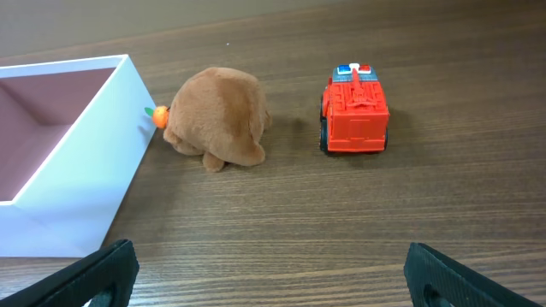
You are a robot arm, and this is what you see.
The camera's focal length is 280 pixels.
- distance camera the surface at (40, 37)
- 566 mm
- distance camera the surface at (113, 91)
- 270 mm
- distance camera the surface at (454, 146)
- 278 mm
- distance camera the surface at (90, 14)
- 538 mm
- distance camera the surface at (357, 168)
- 275 mm
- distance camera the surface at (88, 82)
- 327 mm
